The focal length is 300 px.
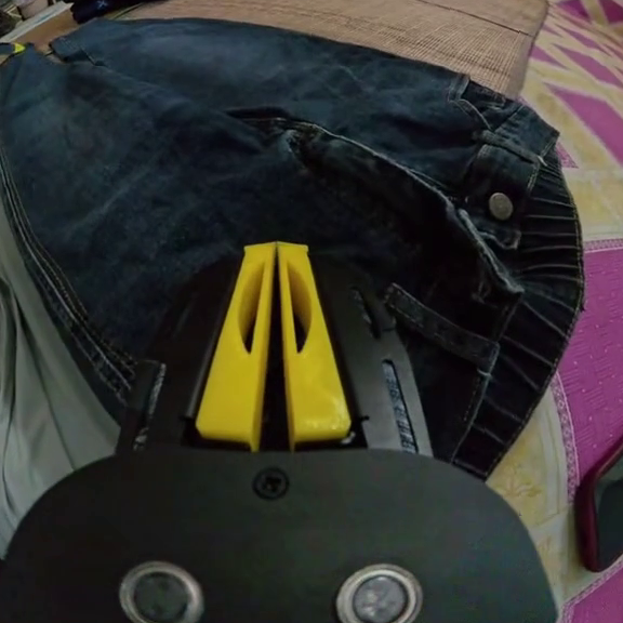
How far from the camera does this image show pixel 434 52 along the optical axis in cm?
32.8

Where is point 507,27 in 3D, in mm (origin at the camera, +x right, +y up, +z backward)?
(485, 605, -413)

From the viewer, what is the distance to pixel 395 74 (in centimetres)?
27.0

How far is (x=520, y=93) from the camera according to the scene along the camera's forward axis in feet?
0.941

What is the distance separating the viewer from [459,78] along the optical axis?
258mm

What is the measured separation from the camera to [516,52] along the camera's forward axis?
351mm

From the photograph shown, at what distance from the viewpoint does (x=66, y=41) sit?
410mm

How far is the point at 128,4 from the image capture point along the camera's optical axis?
475 millimetres

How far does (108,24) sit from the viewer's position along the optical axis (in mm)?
432

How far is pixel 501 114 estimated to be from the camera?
0.228 meters
